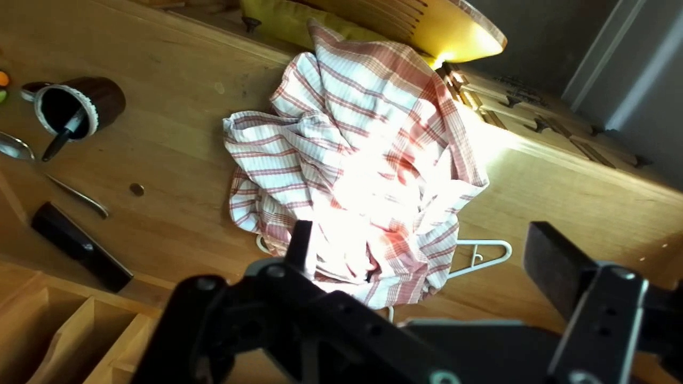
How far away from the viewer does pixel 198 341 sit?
87 mm

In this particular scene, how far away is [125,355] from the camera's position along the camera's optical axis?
1.655ft

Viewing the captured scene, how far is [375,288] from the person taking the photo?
61.6cm

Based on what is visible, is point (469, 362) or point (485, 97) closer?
point (469, 362)

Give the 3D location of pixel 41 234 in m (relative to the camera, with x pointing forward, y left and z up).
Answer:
(0.679, 0.524, -0.071)

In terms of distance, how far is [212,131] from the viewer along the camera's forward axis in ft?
1.917

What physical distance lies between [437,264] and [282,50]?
407mm

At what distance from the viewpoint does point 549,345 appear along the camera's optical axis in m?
0.089

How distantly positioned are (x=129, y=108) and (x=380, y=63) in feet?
1.224

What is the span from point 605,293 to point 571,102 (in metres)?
1.256

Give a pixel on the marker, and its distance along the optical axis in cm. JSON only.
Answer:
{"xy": [63, 135], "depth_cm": 50.7}

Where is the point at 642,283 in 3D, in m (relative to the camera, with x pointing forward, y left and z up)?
(0.111, -0.085, -0.026)

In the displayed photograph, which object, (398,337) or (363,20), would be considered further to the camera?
(363,20)

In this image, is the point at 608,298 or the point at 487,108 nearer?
the point at 608,298

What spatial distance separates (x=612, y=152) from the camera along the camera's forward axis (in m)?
0.684

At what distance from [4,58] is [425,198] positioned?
2.105ft

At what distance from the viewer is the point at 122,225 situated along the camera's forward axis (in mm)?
687

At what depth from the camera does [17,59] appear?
0.563 metres
